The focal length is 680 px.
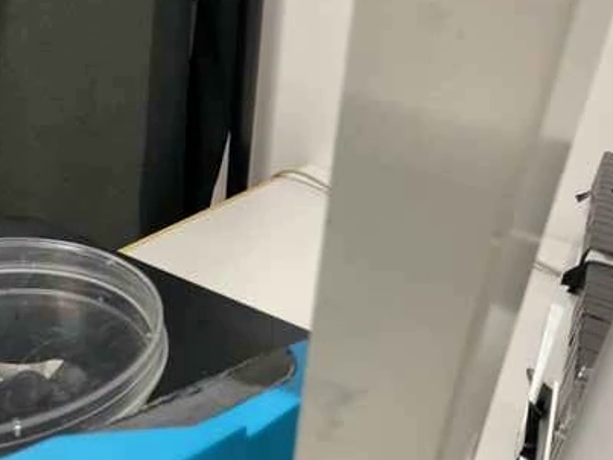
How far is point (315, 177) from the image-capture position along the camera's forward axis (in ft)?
3.437

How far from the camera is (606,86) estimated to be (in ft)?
2.676

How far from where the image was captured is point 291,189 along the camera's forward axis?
1031 millimetres

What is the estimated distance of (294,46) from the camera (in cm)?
99.3

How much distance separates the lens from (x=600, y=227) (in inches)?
18.71

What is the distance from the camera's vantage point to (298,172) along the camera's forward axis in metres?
1.060

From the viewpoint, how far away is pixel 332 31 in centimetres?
96.1
